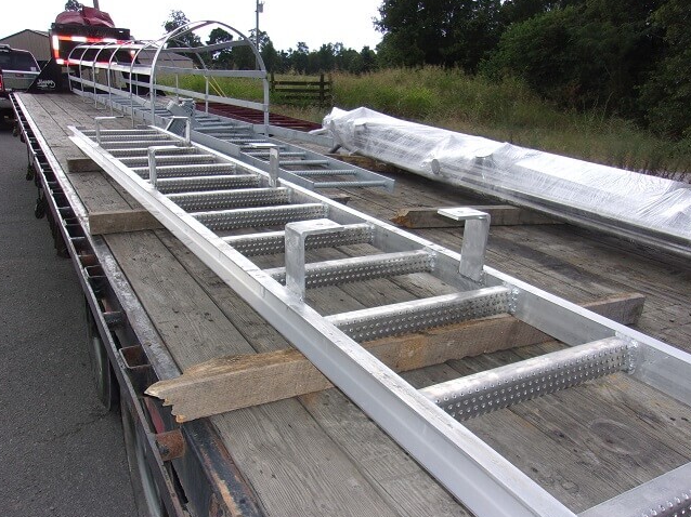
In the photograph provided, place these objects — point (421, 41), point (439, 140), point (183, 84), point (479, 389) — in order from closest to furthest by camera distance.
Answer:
point (479, 389) < point (439, 140) < point (183, 84) < point (421, 41)

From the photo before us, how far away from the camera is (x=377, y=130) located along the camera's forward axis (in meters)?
6.23

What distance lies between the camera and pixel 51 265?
6193 mm

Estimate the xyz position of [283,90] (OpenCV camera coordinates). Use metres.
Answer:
(-2.28, -6.15, 21.72)

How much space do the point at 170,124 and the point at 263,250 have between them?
4296mm

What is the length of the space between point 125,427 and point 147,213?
138 centimetres

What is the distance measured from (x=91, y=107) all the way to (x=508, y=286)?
954 centimetres

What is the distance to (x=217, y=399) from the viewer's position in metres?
1.78

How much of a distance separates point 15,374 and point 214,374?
2.97 meters

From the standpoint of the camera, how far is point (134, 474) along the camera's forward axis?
287 centimetres

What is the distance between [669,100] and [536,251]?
62.0 feet

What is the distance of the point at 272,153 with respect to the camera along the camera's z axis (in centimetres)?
377

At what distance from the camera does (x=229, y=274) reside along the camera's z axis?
2403mm

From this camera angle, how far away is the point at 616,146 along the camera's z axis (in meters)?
10.5

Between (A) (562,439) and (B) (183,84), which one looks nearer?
(A) (562,439)

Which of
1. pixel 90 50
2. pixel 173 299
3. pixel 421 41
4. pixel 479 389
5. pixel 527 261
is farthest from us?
pixel 421 41

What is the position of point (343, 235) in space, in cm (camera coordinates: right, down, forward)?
(-1, -11, 283)

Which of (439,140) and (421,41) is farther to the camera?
(421,41)

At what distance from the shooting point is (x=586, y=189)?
13.1 ft

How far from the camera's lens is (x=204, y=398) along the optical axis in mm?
1745

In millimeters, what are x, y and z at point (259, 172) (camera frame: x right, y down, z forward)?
(-606, -606, 4174)

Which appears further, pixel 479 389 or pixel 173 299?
pixel 173 299

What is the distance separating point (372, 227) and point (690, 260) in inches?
77.7
